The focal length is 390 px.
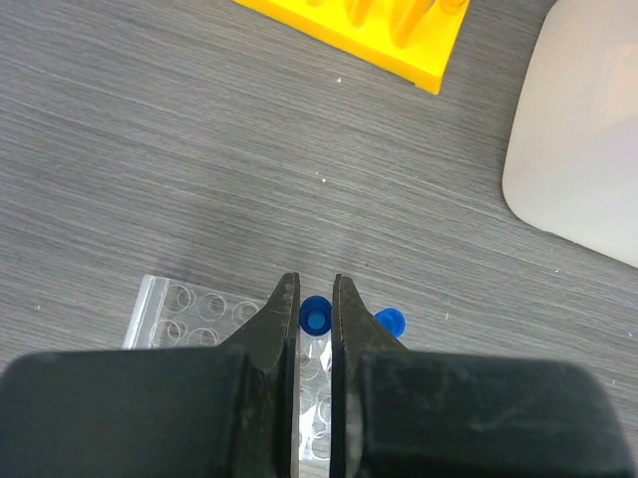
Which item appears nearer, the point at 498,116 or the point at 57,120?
the point at 57,120

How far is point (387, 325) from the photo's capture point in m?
0.160

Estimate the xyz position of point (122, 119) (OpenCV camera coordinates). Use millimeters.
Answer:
(-125, -77, 246)

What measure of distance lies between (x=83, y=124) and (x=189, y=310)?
5.28 inches

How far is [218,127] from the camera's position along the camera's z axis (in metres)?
0.253

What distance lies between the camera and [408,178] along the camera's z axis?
26.5 cm

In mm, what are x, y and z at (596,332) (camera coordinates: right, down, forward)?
(192, 63, 268)

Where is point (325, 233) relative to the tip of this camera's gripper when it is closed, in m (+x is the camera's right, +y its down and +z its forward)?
(0.006, -0.022, 0.104)

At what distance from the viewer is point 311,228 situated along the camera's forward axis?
25.2 cm

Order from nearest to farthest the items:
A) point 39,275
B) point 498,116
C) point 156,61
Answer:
point 39,275 → point 156,61 → point 498,116

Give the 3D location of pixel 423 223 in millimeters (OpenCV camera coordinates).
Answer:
(70, -12, 262)

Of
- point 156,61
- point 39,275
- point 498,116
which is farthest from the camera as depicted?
point 498,116

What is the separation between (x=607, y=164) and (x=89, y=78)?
298 mm

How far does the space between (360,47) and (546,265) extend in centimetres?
19.7

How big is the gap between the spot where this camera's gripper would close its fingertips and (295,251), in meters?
0.101

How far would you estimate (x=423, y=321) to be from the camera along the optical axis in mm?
254

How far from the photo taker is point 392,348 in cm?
8.4

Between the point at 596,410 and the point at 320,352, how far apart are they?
219mm

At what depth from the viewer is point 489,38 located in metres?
0.288

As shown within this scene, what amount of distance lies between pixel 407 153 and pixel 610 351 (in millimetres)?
196

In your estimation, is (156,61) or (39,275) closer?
(39,275)

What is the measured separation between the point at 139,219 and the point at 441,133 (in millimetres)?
208

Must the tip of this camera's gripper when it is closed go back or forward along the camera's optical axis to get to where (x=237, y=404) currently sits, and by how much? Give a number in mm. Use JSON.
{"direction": "back", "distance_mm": 104}

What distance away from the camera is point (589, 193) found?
0.202 m

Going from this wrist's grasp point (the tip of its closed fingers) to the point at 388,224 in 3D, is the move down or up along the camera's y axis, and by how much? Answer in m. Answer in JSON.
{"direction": "up", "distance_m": 0.028}

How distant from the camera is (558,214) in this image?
23.7 cm

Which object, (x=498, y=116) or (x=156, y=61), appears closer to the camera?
(x=156, y=61)
